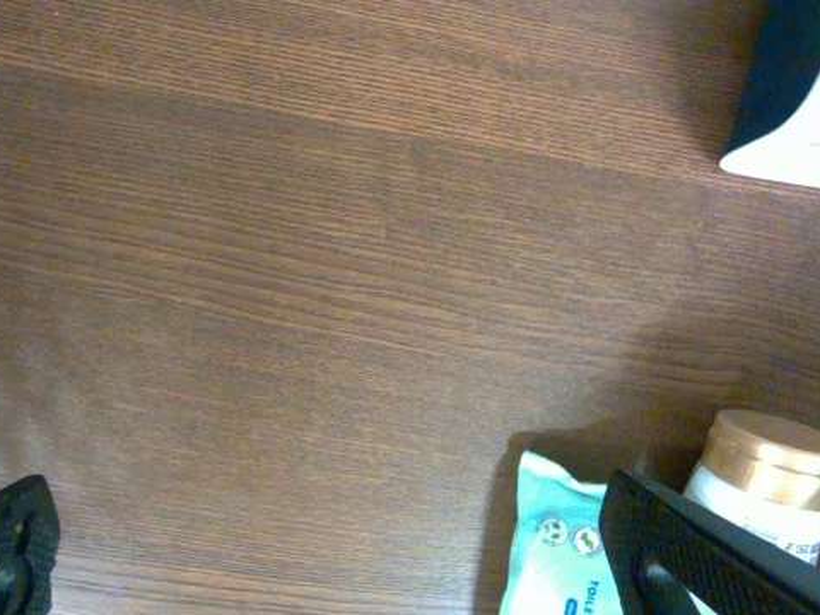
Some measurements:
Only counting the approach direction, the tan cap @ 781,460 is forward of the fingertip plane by 11.5 cm.
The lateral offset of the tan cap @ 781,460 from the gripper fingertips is 19.6 cm right.
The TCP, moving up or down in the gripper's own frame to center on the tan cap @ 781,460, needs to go 9.2 cm down.
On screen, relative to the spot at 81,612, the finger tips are higher.
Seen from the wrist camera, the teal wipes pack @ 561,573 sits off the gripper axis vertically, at 15.7 cm down.
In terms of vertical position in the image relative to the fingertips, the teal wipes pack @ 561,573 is further down.
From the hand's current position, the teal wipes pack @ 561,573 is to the right.
